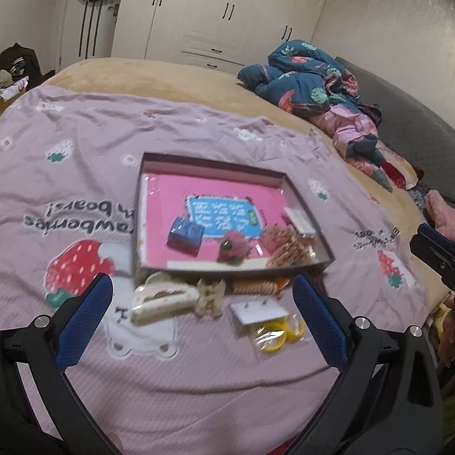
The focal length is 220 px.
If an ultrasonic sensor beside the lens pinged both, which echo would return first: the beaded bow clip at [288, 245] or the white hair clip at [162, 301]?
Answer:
The white hair clip.
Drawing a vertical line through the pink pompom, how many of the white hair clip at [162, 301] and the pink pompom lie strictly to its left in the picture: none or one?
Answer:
One.
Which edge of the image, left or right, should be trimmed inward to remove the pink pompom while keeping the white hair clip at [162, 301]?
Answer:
Right.
